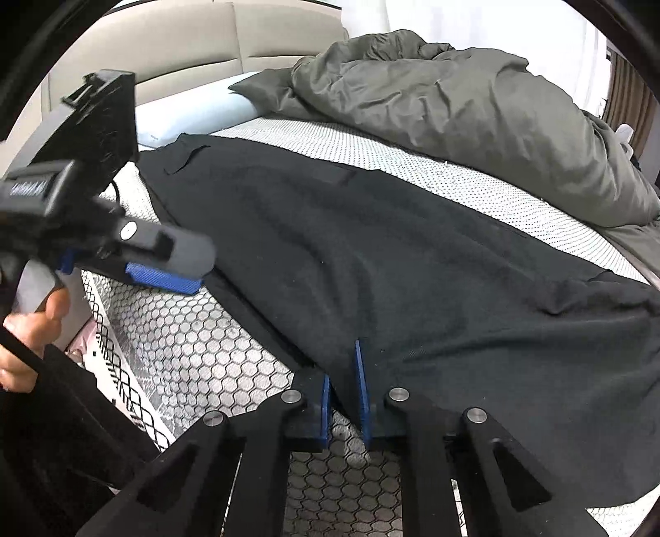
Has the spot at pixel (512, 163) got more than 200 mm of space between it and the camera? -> yes
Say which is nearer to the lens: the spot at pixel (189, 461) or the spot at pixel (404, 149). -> the spot at pixel (189, 461)
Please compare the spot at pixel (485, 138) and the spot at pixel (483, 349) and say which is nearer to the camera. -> the spot at pixel (483, 349)
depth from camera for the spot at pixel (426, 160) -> 471 mm
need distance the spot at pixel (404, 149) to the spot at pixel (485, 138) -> 192 mm
